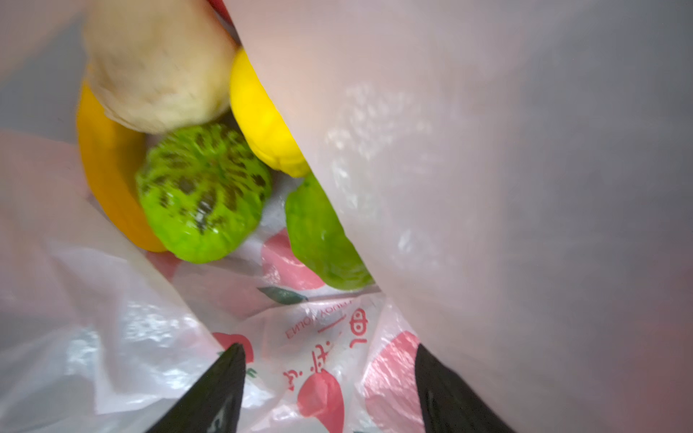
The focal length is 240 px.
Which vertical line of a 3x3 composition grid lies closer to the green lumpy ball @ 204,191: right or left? Left
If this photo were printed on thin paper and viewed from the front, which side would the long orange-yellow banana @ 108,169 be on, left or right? Left
